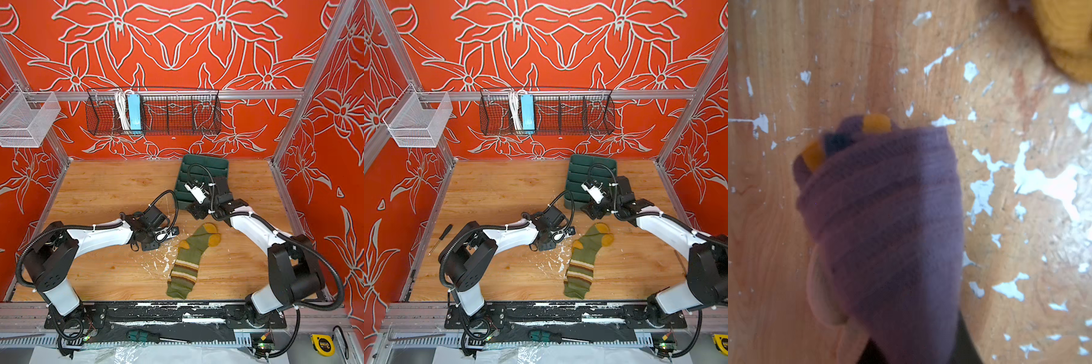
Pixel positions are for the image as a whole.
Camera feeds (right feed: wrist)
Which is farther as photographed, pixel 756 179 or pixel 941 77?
pixel 756 179

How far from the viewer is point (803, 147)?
12.0 cm

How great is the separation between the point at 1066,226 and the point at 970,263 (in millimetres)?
44

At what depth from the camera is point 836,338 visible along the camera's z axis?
0.150m

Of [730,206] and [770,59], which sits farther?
[730,206]

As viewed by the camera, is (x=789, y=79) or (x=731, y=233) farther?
(x=731, y=233)

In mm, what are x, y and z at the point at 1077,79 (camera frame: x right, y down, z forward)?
(59, -34, 69)

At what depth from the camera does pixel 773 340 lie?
178mm

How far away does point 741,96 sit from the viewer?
128 millimetres

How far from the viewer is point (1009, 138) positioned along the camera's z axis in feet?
0.271

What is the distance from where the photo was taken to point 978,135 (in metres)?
0.086

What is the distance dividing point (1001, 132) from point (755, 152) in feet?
0.483

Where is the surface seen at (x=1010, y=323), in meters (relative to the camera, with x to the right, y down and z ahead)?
(0.050, 0.065, 0.101)

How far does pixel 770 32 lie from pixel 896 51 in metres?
0.075

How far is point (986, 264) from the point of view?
0.099 meters

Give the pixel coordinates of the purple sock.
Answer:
(881, 220)

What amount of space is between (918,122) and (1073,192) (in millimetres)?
69

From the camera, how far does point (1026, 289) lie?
0.095 meters
